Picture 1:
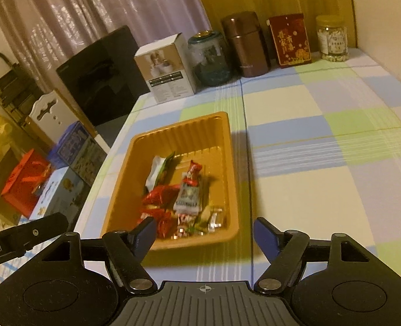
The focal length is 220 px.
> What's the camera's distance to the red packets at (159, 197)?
Approximately 0.364 m.
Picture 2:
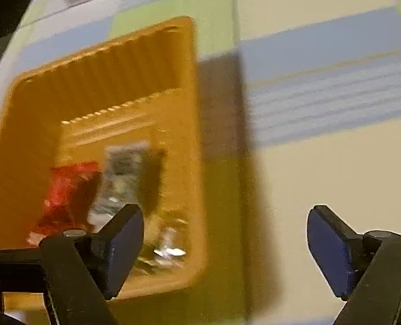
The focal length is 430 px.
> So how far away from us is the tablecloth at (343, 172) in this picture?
Approximately 0.309 m.
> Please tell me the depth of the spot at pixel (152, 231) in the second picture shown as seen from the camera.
Approximately 0.324 m.
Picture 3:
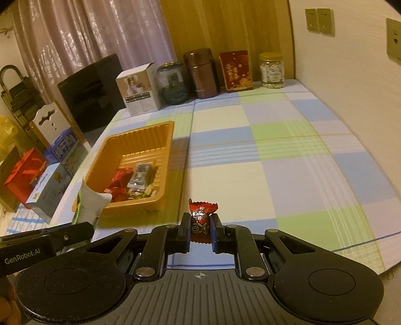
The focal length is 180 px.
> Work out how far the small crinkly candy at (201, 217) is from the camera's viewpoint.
Approximately 0.135 m.
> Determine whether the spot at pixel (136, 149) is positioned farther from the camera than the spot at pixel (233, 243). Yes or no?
Yes.
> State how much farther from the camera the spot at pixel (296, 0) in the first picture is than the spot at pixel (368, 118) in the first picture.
Approximately 0.149 m.
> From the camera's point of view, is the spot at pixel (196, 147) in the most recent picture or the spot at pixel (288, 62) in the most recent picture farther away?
The spot at pixel (288, 62) in the most recent picture.
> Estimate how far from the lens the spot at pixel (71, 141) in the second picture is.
Approximately 0.449 m.
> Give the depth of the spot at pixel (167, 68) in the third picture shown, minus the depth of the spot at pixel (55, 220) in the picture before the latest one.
0.257 m.
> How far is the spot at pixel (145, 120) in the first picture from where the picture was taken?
Approximately 0.646 m.
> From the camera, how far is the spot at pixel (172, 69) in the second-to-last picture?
Approximately 0.426 m.
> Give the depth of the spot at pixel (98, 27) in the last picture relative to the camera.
Approximately 1.086 m.
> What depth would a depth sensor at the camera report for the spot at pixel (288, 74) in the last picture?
Approximately 0.680 m.
